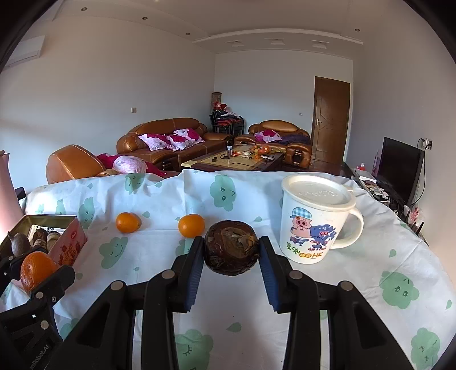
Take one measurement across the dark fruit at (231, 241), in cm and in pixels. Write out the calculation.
Actual size ≈ 3.7 cm
Edges: (231, 220), (231, 276)
Size in pixels = 276 − 220 = 56 px
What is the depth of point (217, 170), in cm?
153.5
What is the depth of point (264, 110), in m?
3.85
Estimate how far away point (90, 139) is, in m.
1.76
